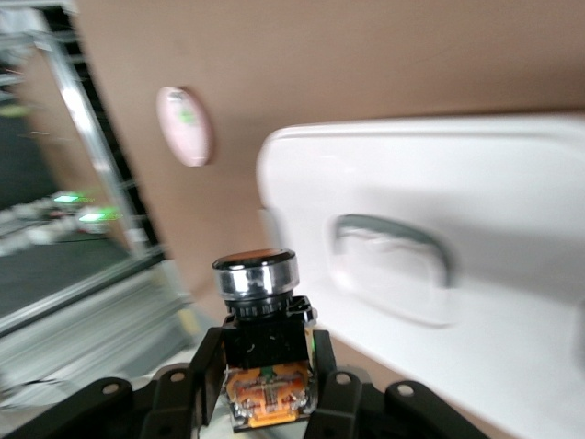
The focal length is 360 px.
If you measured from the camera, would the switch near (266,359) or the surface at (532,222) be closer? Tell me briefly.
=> Pretty sure it's the switch near (266,359).
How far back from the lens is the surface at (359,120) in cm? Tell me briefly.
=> It's roughly 45.3 cm from the lens.
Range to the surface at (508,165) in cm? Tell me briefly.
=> 19.8 cm or so.
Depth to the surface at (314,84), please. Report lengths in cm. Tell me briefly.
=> I'd estimate 48.5 cm.
